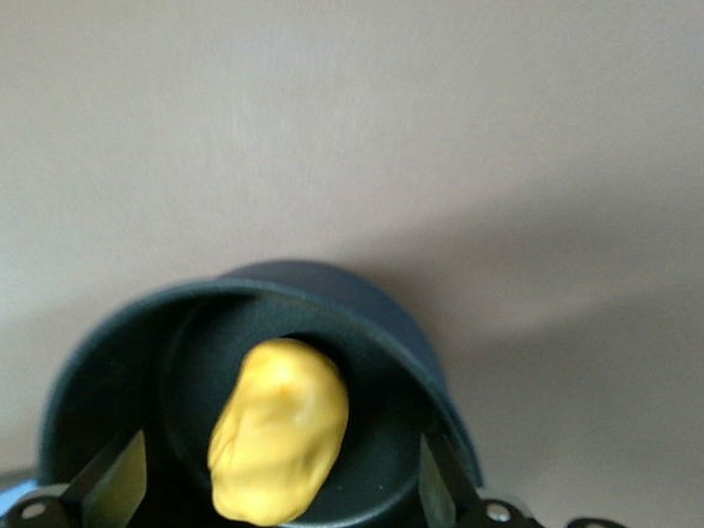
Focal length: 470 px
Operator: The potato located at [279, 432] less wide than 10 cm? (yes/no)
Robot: Yes.
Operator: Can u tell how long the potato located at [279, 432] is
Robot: 7.5 cm.
